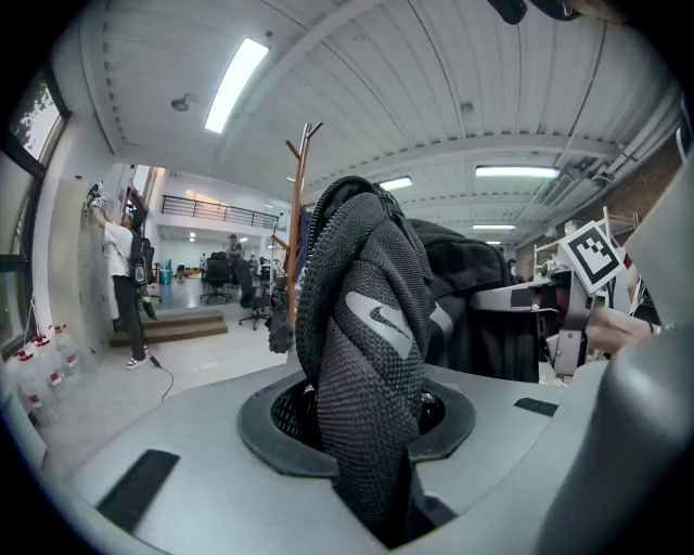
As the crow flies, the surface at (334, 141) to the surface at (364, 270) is 8.9 feet.
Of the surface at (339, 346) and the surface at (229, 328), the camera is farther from the surface at (229, 328).
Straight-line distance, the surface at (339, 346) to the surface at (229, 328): 9.9 feet.
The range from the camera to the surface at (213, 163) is 6.5 feet.
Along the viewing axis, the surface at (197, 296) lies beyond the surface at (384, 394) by 8.7 feet.
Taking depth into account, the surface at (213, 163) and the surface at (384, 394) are 11.9 feet apart.
